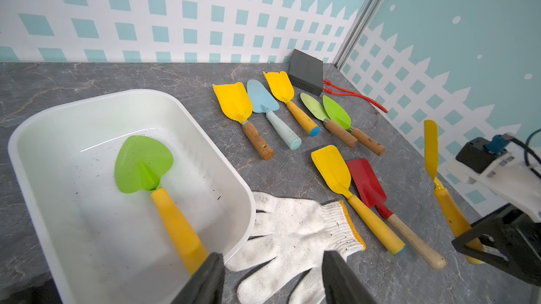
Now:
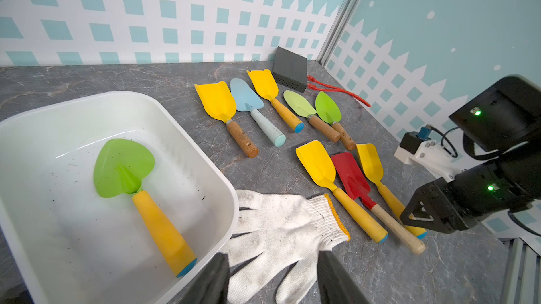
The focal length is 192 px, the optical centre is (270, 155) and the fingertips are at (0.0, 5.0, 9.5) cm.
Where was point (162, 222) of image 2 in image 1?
[179, 220]
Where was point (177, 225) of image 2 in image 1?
[193, 224]
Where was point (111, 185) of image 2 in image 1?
[131, 181]
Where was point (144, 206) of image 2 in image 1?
[161, 204]
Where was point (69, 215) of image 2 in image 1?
[91, 208]
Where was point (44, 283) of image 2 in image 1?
[68, 274]
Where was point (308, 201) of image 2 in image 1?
[322, 207]
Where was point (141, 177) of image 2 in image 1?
[160, 174]
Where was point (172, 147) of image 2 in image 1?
[190, 146]
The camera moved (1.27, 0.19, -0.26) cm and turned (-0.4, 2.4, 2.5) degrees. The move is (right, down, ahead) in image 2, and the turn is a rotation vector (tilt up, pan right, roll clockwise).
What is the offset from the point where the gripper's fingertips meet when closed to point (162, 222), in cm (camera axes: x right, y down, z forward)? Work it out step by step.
Match in image 1: (179, 220)
Lens distortion: small
Without the rotation = (179, 220) rotated by (0.4, -2.4, -2.5) degrees = (172, 224)
Disparity in x = 172 − 162 = 10 px
Pixels from centre = 172 − 270 = -98 px
Depth = (focal length × move right − pixels from centre × move ahead) ÷ disparity = (192 × 1.27 − (-98) × (-0.26)) ÷ 10 = (243.84 − 25.48) ÷ 10 = 218.36 ÷ 10 = 21.8 cm
Right of the camera ≈ -12.3 cm
Down from the camera ≈ 7.2 cm
Offset = (right, down, depth) − fingertips = (-12.3, 7.2, 21.8) − (0.0, 5.0, 9.5) = (-12.3, 2.2, 12.3) cm
Between the fingers? no
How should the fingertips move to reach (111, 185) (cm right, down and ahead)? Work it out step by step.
Match in image 1: (131, 181)
Lens distortion: small
Without the rotation = (131, 181) rotated by (0.4, -2.4, -2.5) degrees = (120, 187)
Disparity in x = 120 − 111 = 9 px, too small to triangulate
Depth by eye ≈ 23.2 cm
Right of the camera ≈ -19.3 cm
Down from the camera ≈ 3.5 cm
Offset = (right, down, depth) − fingertips = (-19.3, 3.5, 23.2) − (0.0, 5.0, 9.5) = (-19.3, -1.5, 13.7) cm
Between the fingers? no
